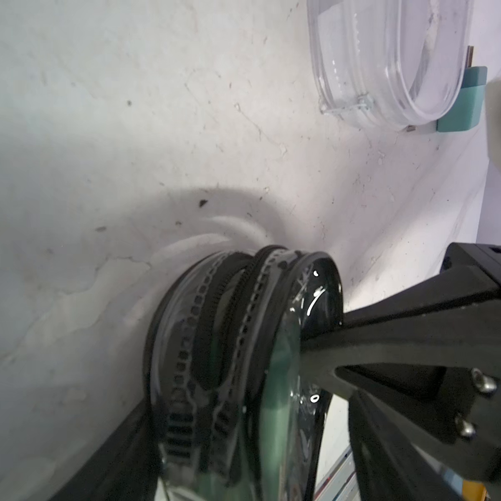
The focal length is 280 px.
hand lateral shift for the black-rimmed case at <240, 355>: Left 6 mm.
